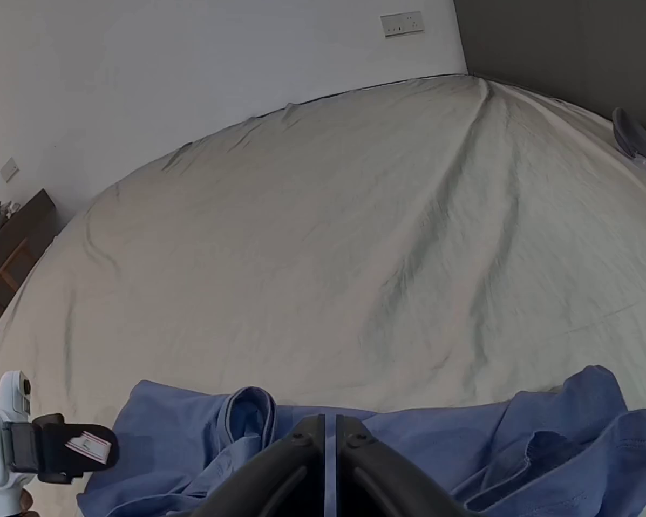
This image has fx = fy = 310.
Input: distance camera point [448, 56]
A rough figure will do.
Output: 112 cm.
Input: distance camera point [323, 278]
A rough figure will do.
Output: 34 cm.
Input: distance camera point [101, 216]
A rough figure will do.
Output: 95 cm.
Input: distance camera point [490, 290]
A rough figure will do.
Output: 26 cm.
